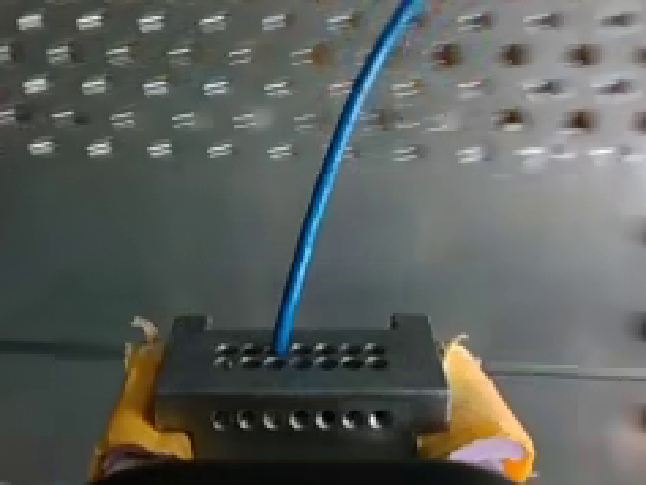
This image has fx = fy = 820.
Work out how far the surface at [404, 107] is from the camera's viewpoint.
about 25.8 cm
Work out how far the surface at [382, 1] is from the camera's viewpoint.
about 25.4 cm
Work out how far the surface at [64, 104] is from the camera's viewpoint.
about 26.6 cm
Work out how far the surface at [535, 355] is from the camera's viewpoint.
about 26.7 cm
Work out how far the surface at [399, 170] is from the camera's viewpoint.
about 26.1 cm
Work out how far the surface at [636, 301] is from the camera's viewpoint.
about 26.2 cm
